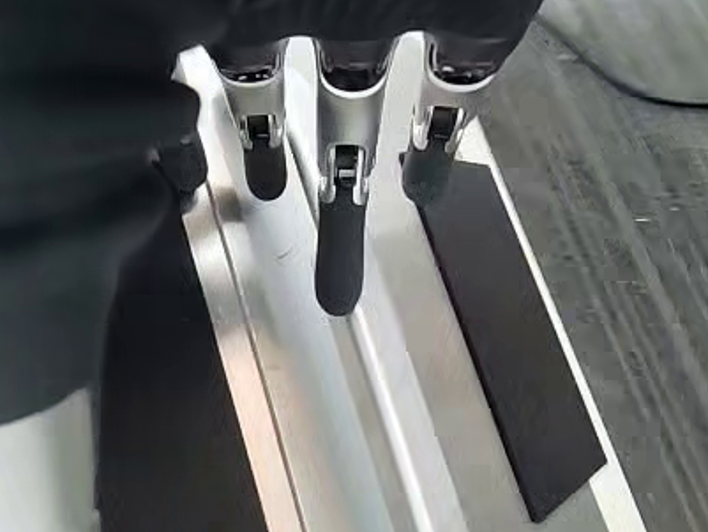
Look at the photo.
### What's the straight distance from pixel (634,230) over to pixel (648,220) in centimeters?
1.6

### How much distance lies between pixel (263,380) and pixel (279,387), point to point in centimeters?
0.5

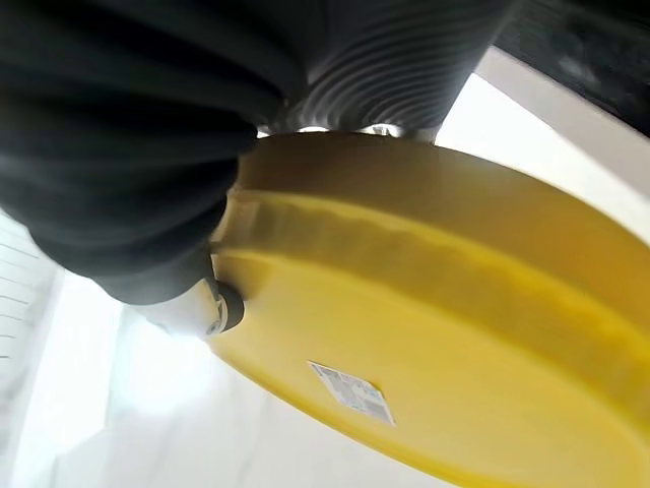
### What's the straight distance from pixel (424,51) over to pixel (347,356) in centimeters?
10.3

### How much distance lies between pixel (105,141) and pixel (389,403), point to point in centimeters?
15.2

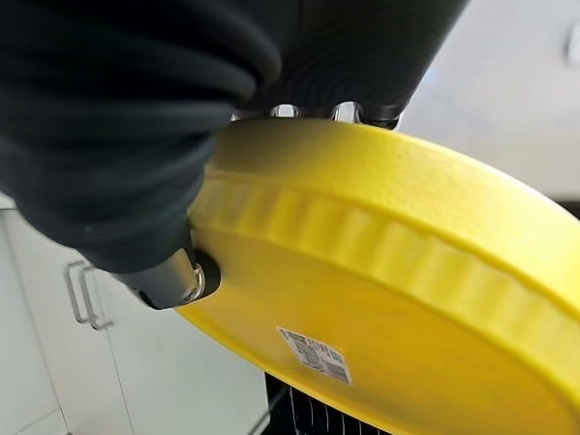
### What's the straight distance from pixel (266,203) over to pixel (209,264) in centimeters?
4.6

### How much distance lies between pixel (278,357) and pixel (240,122), point to point in centimeters?
16.5

